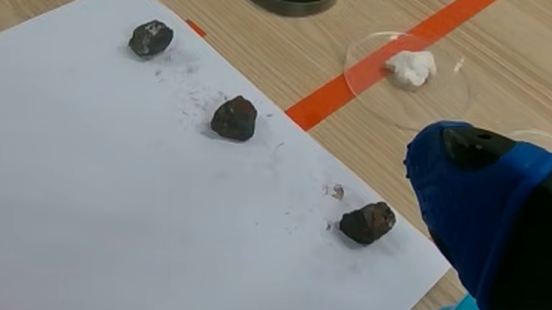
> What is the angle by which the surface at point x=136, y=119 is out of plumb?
around 89 deg
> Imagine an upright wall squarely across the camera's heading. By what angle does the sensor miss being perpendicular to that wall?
around 37 deg
